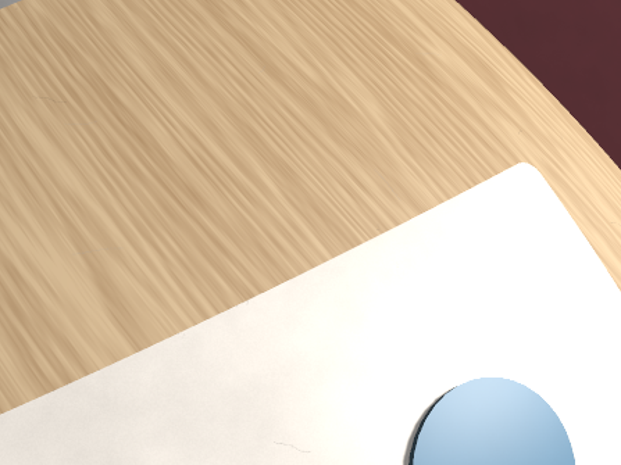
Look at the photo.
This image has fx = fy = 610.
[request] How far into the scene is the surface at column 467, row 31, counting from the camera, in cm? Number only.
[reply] 39.5
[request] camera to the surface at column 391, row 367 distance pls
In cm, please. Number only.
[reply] 25.9
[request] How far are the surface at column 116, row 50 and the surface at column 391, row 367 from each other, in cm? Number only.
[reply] 20.3
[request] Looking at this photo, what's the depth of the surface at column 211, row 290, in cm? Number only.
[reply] 24.7
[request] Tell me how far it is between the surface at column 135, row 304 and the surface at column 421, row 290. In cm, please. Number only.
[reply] 13.1
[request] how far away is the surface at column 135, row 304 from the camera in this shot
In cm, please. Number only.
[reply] 23.3
